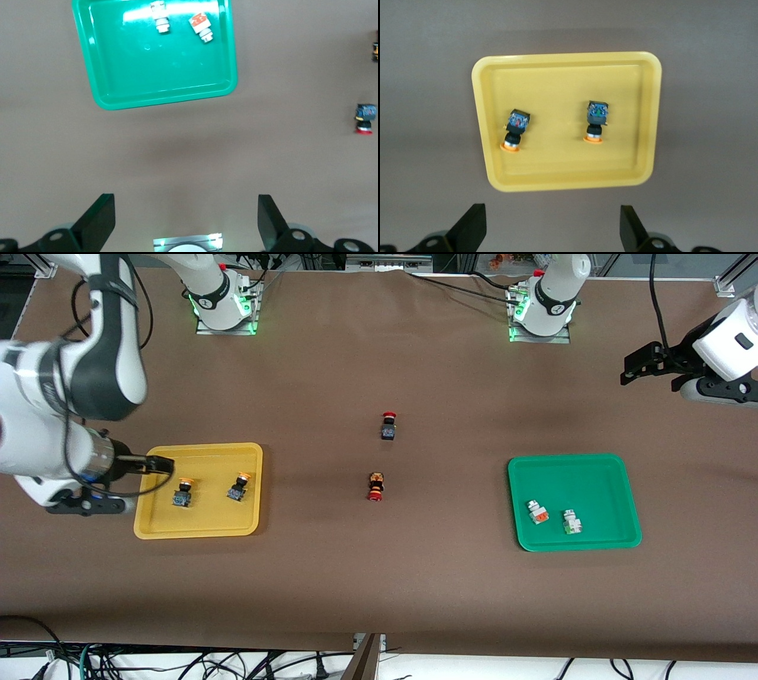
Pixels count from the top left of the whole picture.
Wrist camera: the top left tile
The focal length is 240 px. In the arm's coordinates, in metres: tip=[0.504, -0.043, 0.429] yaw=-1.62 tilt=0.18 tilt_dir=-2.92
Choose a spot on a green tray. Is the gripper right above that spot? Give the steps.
Green tray: pixel (151, 74)
Going straight down, the gripper lands at: (188, 86)
Gap right in the image ≈ -0.089 m
Gap up in the image ≈ 0.031 m
Image right, in the arm's axes = (cos(yaw), sin(yaw)) = (cos(-1.62), sin(-1.62)) = (-0.049, -0.999)
Image up, in the arm's axes = (-sin(yaw), cos(yaw)) = (0.999, -0.049)
Move = gap right × image right + gap up × image up = -0.089 × (-0.049, -0.999) + 0.031 × (0.999, -0.049) = (0.035, 0.087) m
New position = tip + move = (0.504, -0.043) + (0.035, 0.087) = (0.539, 0.044) m
Distance to move = √(0.035² + 0.087²) = 0.094 m
Lined up (within 0.02 m)? 0.094 ≥ 0.02, so no
